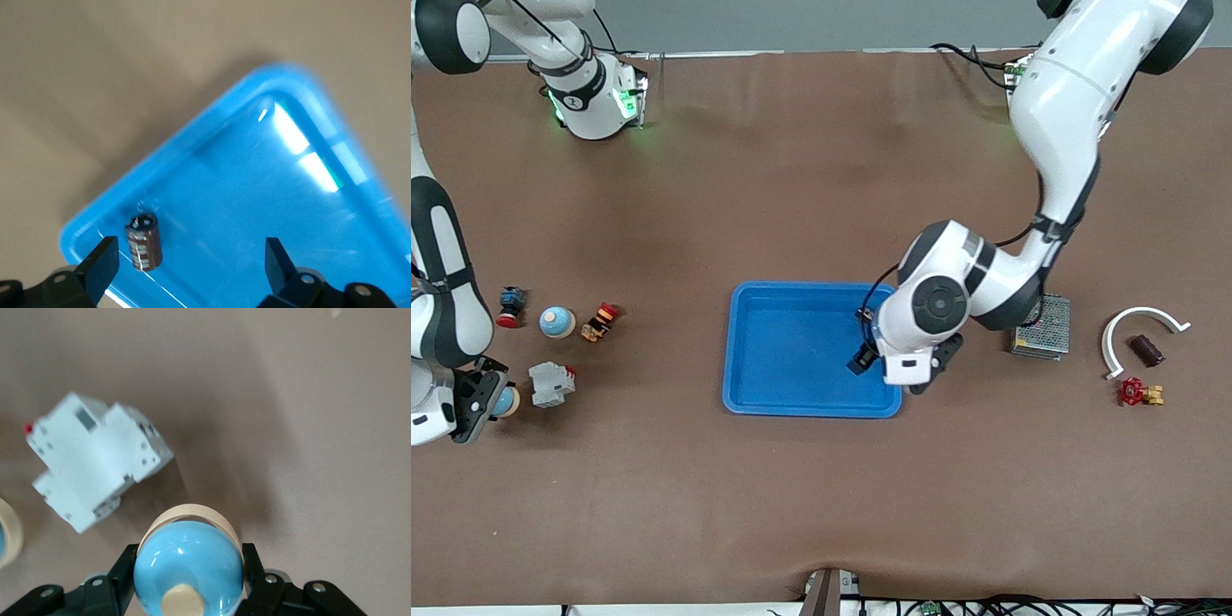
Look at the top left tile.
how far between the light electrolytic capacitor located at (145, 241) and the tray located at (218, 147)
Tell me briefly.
It's about 100 mm.

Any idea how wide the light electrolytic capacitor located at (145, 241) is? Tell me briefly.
My estimate is 27 mm.

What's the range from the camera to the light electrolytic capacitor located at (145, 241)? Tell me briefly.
207 mm.

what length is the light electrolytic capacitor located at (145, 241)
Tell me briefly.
I'd put the light electrolytic capacitor located at (145, 241) at 50 mm.

